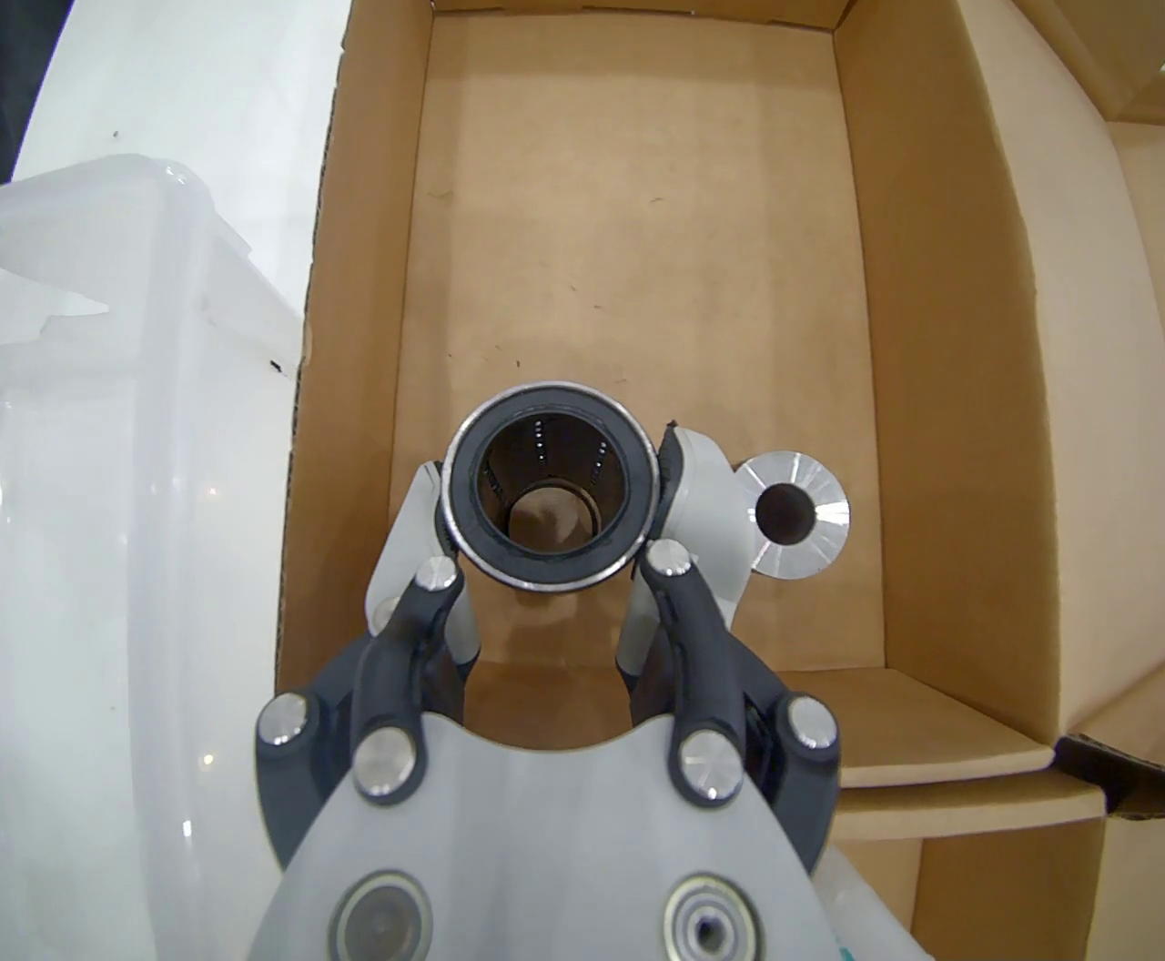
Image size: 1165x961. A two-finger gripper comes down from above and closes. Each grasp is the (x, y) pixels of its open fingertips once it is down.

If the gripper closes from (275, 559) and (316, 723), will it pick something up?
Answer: No

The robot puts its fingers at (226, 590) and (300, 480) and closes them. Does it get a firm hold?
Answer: No

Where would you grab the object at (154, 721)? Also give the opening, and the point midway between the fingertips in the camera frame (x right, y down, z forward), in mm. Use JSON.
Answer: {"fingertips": [[183, 675], [287, 642]], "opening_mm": 32, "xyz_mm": [-93, 54, 115]}

